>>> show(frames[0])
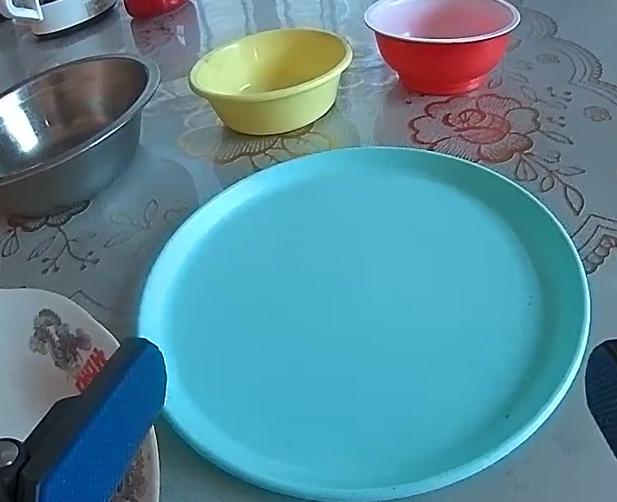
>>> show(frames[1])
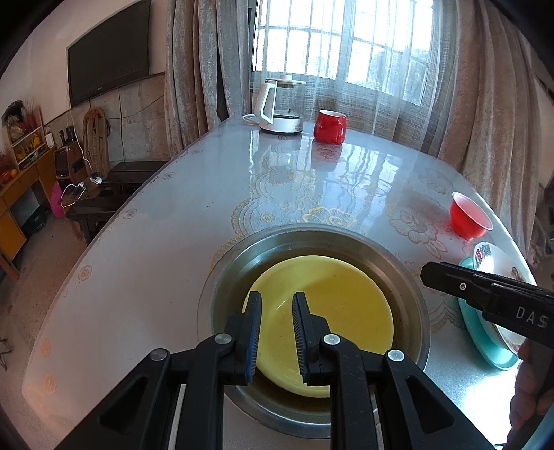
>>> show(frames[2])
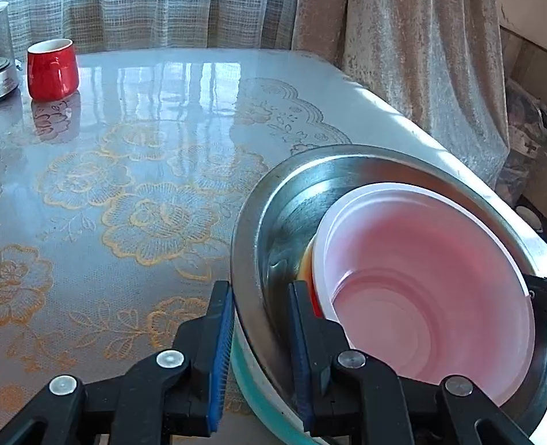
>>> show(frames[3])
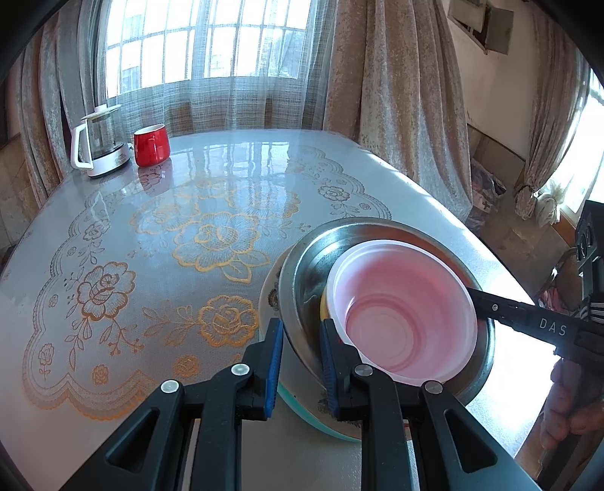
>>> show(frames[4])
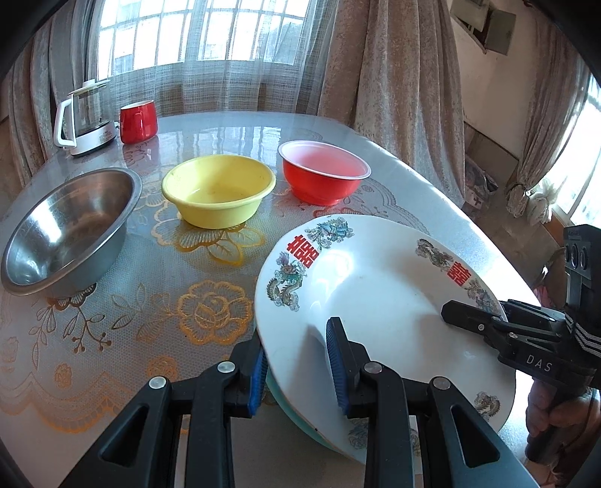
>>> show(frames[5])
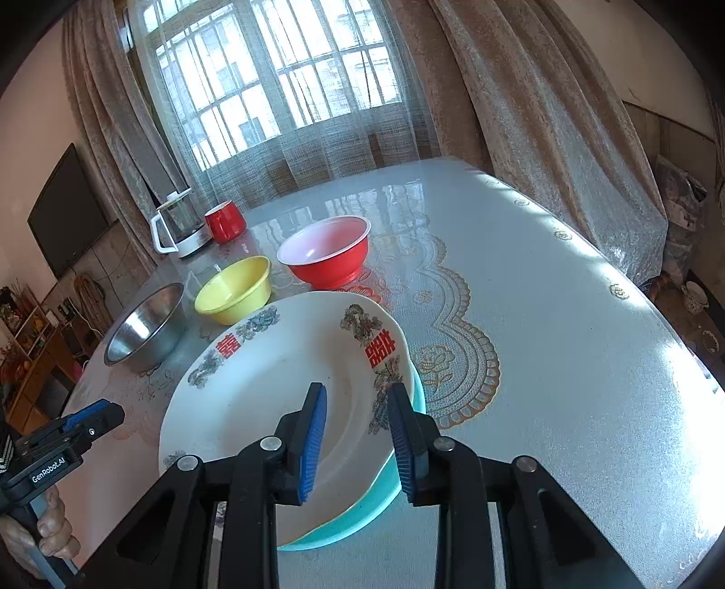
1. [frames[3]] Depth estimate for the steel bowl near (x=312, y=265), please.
16.5 cm
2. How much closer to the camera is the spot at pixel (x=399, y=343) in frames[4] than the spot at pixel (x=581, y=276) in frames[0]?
6.5 cm
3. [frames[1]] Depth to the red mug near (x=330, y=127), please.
49.7 cm
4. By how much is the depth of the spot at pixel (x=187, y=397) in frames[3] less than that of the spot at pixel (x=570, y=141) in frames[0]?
24.3 cm
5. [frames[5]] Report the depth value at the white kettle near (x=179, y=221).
59.9 cm
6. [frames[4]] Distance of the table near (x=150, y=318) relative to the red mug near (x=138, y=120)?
42.3 cm
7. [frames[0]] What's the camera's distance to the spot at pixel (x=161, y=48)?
52.3 cm
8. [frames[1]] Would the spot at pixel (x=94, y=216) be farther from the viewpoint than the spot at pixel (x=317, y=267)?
yes
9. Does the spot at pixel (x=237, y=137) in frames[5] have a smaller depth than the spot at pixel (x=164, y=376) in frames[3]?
no
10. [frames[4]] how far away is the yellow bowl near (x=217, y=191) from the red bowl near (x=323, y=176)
12.3 cm
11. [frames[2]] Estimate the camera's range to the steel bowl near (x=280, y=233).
15.5 cm
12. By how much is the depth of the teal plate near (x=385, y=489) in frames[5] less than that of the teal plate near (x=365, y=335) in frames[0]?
9.2 cm
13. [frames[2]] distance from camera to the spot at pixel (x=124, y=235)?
30.3 cm
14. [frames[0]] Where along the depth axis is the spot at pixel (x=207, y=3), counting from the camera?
61.2 cm
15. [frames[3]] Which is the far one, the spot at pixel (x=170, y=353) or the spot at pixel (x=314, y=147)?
the spot at pixel (x=314, y=147)
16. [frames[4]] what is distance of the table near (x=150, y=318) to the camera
14.0 cm
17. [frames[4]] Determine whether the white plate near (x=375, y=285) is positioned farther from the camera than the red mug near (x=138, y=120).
no
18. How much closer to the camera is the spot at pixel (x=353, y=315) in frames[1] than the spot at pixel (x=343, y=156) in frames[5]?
74.2 cm
